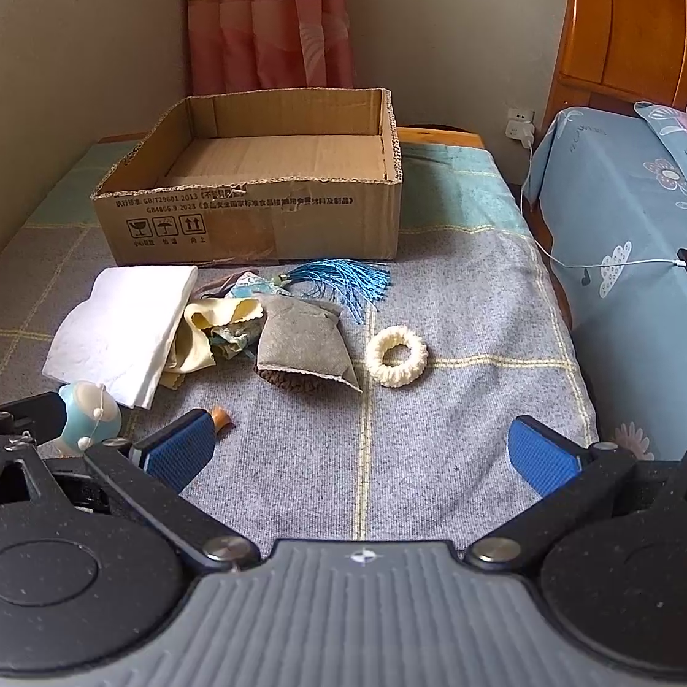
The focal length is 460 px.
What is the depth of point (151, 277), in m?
0.311
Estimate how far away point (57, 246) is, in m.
0.399
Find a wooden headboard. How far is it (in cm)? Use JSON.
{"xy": [670, 21], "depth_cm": 86.4}
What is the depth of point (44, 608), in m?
0.036
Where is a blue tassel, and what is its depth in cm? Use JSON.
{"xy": [356, 284], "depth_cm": 36.4}
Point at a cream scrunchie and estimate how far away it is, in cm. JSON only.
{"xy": [386, 375], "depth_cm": 29.3}
